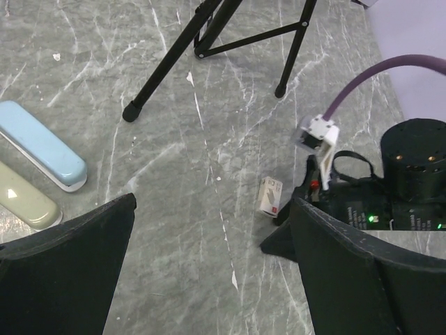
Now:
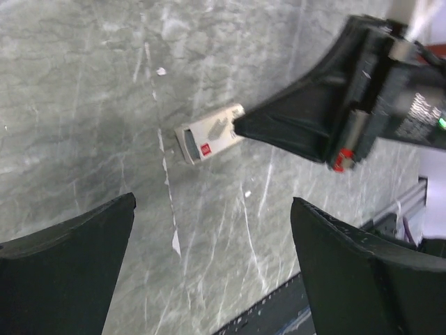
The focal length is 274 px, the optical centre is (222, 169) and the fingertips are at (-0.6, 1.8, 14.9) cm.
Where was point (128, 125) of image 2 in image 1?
[204, 207]
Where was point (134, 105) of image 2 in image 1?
[206, 196]
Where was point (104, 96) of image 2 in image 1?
[192, 192]
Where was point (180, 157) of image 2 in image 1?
[233, 224]
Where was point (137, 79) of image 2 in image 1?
[207, 183]
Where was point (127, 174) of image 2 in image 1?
[204, 233]
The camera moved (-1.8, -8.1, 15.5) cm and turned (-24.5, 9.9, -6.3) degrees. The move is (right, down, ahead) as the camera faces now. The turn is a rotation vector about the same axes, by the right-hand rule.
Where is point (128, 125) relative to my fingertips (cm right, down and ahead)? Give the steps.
Same point in image 1: (204, 207)
Lens distortion: small
Corrected for the turn = (204, 207) rotated by (24.5, -9.9, 6.3) degrees = (156, 81)
Shift in y = 81 - 125 = -44 px
Pixels from centre = 81 - 169 = -88 px
Depth = (focal length · move down - pixels from centre · move ahead) / shift = (274 · (-8.1) - (-88) · 15.5) / (-44) = (-2219.4 - (-1364)) / (-44) = -855.4 / (-44) = 19.4 cm
Right of the camera = (x - centre x) · depth / focal length = (128 - 222) · 19.4 / 274 = -6.7 cm
Down from the camera = (y - centre y) · depth / focal length = (125 - 169) · 19.4 / 274 = -3.1 cm
Offset = (right, down, depth) - fingertips = (-6.7, -3.1, 19.4) - (-0.6, 1.8, 14.9) = (-6.1, -4.9, 4.5) cm
Would the fingertips close on that exact spot? no
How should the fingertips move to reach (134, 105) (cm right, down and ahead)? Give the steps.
Same point in image 1: (206, 196)
Lens distortion: small
Corrected for the turn = (206, 196) rotated by (24.5, -9.9, 6.3) degrees = (158, 69)
Shift in y = 69 - 105 = -36 px
Pixels from centre = 69 - 169 = -100 px
Depth = (focal length · move down - pixels from centre · move ahead) / shift = (274 · (-8.1) - (-100) · 15.5) / (-36) = (-2219.4 - (-1550)) / (-36) = -669.4 / (-36) = 18.6 cm
Right of the camera = (x - centre x) · depth / focal length = (134 - 222) · 18.6 / 274 = -6.0 cm
Down from the camera = (y - centre y) · depth / focal length = (105 - 169) · 18.6 / 274 = -4.3 cm
Offset = (right, down, depth) - fingertips = (-6.0, -4.3, 18.6) - (-0.6, 1.8, 14.9) = (-5.4, -6.1, 3.7) cm
Would the fingertips close on that exact spot? no
